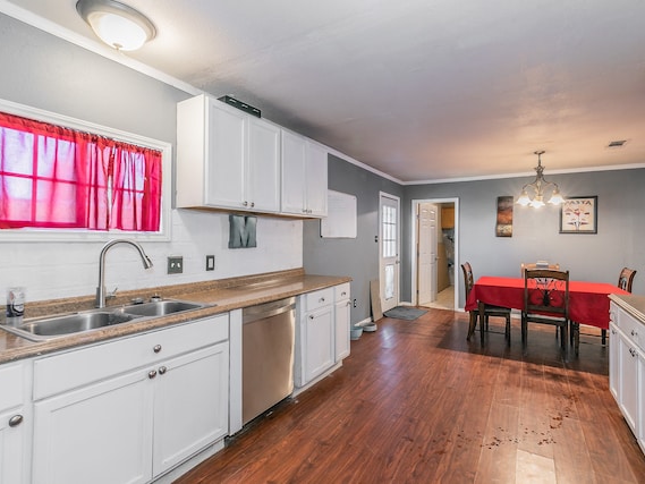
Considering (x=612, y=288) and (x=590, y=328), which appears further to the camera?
(x=590, y=328)

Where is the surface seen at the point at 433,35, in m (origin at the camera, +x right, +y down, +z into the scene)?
(0.61, -1.13, 1.88)

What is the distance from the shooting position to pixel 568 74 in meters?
2.26

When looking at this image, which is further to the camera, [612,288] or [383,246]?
[383,246]

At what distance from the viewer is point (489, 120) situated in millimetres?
3135

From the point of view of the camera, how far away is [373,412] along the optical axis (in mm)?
2584

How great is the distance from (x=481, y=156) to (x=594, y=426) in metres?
3.19

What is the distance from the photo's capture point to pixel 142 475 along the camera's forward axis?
1687mm

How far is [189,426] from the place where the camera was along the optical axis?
191 cm

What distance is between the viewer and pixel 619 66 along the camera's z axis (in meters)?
2.14

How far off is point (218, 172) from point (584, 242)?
5369 mm

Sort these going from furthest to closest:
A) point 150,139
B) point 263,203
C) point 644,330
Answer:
point 263,203
point 150,139
point 644,330

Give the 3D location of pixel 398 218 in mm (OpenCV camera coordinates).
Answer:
(1402, -437, 6310)

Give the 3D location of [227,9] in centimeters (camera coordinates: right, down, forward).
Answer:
(-47, -115, 174)

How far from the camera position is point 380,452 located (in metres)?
2.10

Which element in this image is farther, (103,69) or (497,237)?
(497,237)

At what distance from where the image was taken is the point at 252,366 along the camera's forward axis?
231cm

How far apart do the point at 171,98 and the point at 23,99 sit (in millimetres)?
865

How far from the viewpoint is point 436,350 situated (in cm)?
391

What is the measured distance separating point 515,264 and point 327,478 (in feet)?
16.0

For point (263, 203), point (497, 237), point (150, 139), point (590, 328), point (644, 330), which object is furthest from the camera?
point (497, 237)

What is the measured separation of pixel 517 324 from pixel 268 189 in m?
4.42

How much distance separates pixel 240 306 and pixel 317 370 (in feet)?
3.71
